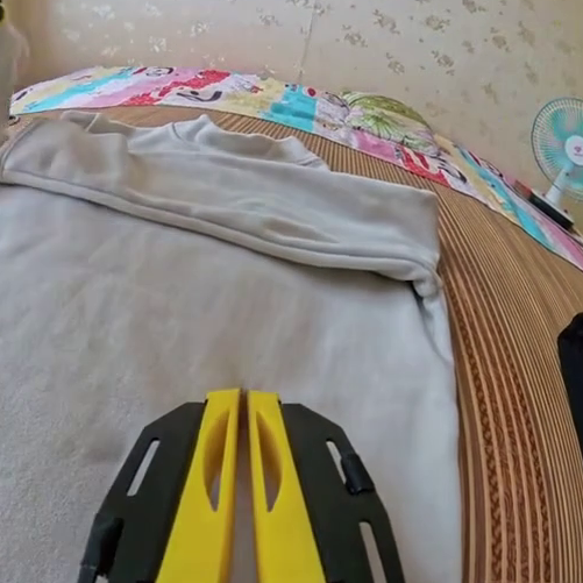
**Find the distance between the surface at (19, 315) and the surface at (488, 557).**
Looks like 0.327 metres.

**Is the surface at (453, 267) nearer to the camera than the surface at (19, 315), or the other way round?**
The surface at (19, 315) sits closer.

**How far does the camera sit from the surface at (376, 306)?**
Depth: 0.264 metres.

